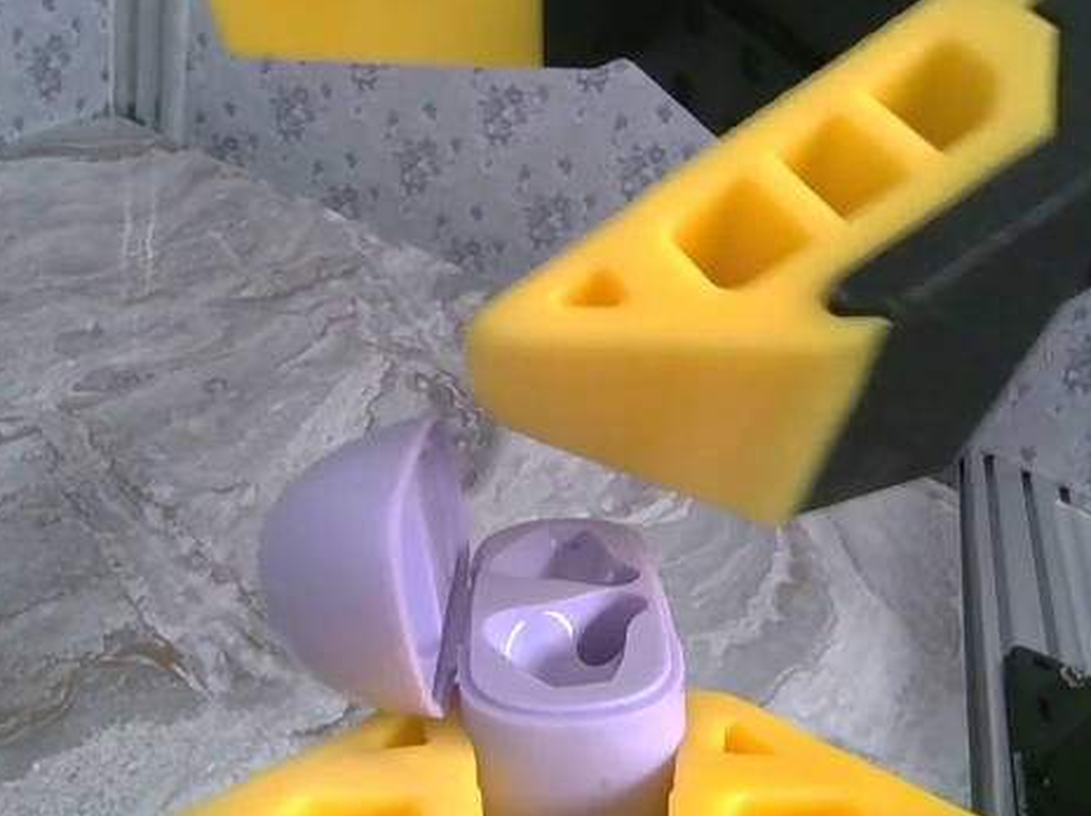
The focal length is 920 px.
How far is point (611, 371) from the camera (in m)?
0.074
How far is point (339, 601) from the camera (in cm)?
7.1
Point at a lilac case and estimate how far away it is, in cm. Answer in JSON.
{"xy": [552, 636], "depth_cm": 8.0}
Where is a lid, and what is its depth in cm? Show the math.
Location: (364, 554)
Edge pixels: (363, 437), (363, 702)
Size in the image = 702 − 437 = 265 px
True size ≈ 2.2 cm
Depth = focal length × true size / size in the image = 920 × 2.2 / 265 = 7.6 cm
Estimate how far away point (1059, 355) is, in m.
0.622
